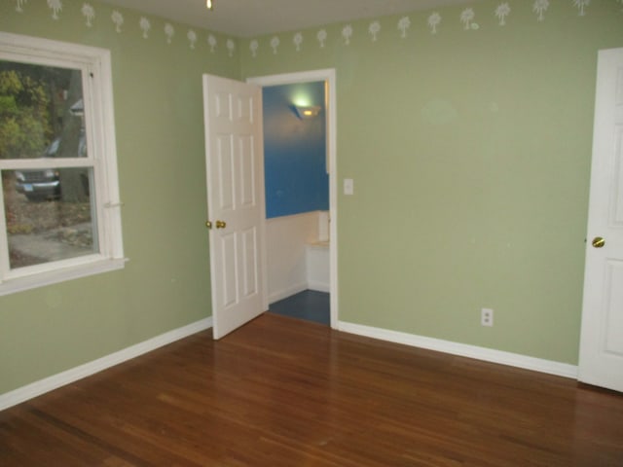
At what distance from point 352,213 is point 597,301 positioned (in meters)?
1.79

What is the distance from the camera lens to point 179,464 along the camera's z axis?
2367mm

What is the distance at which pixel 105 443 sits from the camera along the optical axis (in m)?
2.54

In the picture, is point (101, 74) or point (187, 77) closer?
point (101, 74)

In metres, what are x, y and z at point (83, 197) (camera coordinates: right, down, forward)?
(-1.53, -0.24, 3.29)

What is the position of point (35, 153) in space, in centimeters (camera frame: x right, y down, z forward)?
(-168, -49, 300)

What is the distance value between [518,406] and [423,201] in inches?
58.8

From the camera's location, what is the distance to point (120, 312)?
350cm

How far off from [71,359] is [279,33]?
2.93 metres

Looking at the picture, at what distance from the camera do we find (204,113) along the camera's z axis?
11.9 ft

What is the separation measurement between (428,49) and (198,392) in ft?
9.14

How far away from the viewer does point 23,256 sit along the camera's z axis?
3.01 meters

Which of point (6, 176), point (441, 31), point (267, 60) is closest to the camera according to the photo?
point (6, 176)

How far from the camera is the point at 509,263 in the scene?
3.34m

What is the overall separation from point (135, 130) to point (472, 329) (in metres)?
2.80

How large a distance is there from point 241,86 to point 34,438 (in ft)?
9.28

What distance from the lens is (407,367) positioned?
3418 millimetres

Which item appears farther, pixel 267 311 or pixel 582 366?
pixel 267 311

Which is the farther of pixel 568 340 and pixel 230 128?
pixel 230 128

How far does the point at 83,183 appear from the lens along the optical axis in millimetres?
3281

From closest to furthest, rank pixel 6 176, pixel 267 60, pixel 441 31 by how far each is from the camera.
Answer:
pixel 6 176 < pixel 441 31 < pixel 267 60

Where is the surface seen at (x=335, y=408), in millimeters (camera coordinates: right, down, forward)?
(139, 1019, 2869)

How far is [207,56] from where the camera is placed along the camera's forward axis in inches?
158
